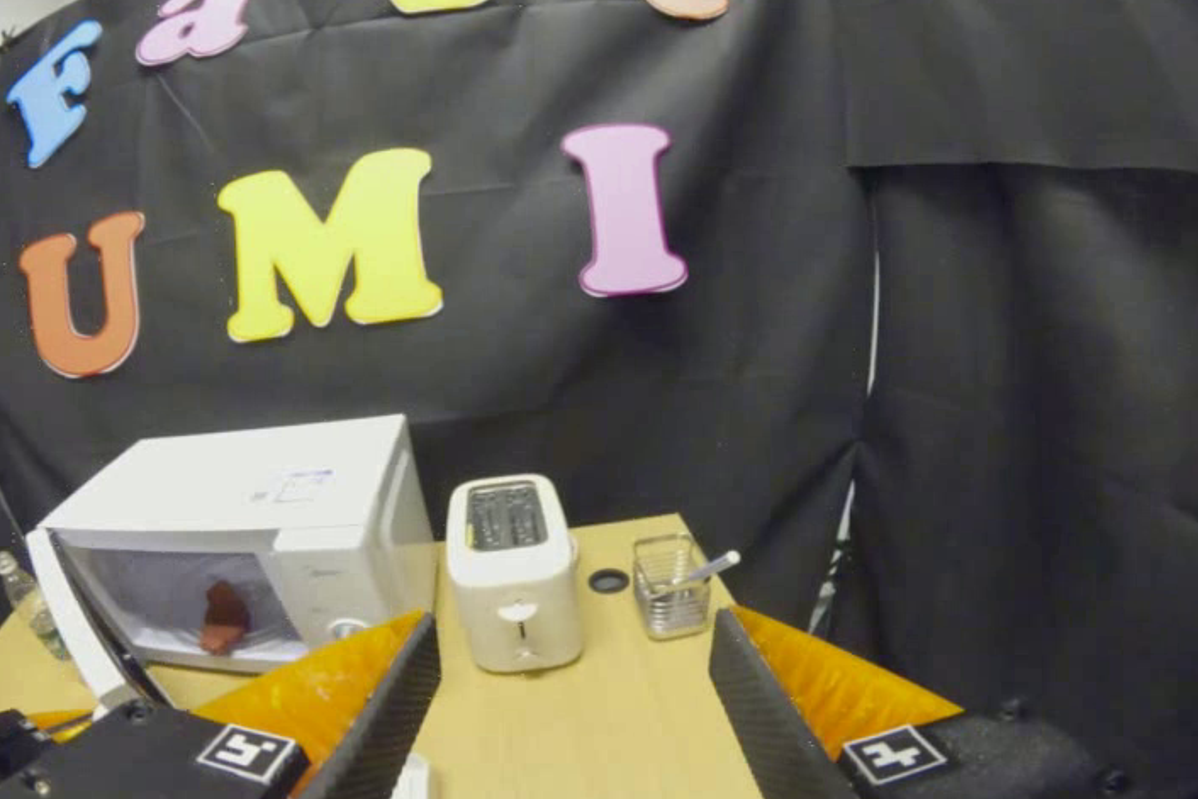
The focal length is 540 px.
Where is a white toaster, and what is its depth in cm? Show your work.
Pixel: (516, 572)
Endpoints: (445, 576), (577, 571)
Apparent span = √((577 − 445)² + (576 − 571)²) = 132 px
Physical span ≈ 12.7 cm
Distance from the camera = focal length × physical span ÷ apparent span = 540 × 12.7 ÷ 132 = 52.0 cm
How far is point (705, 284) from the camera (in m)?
0.85
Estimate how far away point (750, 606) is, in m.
1.08
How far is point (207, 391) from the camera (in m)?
0.79
